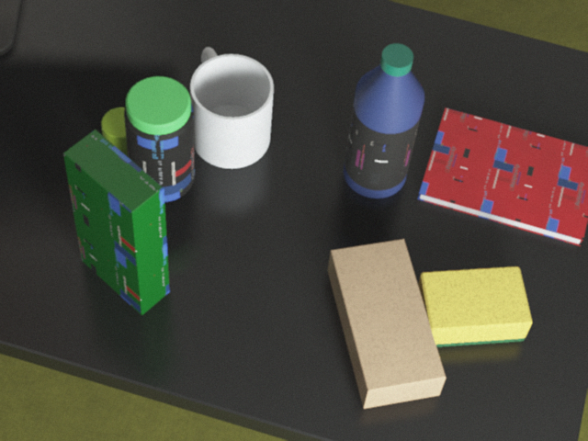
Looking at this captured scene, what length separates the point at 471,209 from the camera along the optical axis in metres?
1.336

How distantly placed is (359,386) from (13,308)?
13.88 inches

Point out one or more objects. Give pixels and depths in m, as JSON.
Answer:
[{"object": "box", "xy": [118, 220], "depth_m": 1.130}, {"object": "jar", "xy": [162, 133], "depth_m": 1.223}]

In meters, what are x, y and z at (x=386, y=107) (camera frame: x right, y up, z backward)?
(0.090, 0.110, -1.224)

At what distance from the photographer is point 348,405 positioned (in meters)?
1.215

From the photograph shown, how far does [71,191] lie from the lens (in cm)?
117.3

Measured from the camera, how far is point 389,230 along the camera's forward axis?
132.5cm

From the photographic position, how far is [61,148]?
1357mm

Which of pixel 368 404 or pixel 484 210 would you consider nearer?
pixel 368 404

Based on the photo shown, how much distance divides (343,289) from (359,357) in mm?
75

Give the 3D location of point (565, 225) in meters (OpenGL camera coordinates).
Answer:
(0.287, -0.005, -1.327)

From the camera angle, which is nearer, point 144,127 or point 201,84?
point 144,127

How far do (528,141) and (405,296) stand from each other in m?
0.265

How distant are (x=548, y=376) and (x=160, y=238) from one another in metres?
0.407

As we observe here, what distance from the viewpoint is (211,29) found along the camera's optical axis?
4.784ft

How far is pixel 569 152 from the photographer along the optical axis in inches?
54.28

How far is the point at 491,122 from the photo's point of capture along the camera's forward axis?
4.574ft
